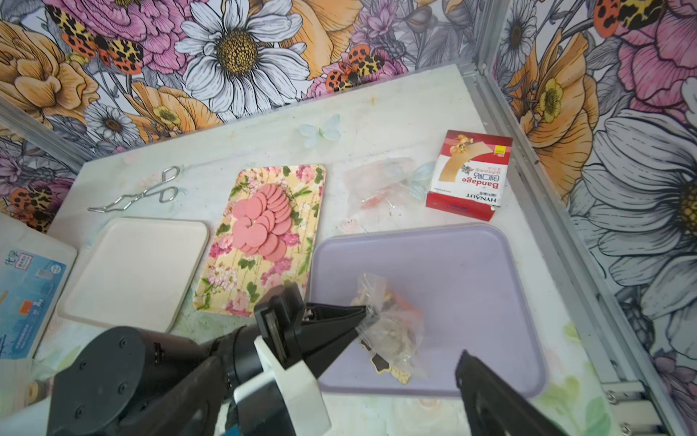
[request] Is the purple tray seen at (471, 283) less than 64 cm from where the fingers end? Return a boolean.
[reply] True
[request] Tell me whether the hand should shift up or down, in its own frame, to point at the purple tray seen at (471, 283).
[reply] Down
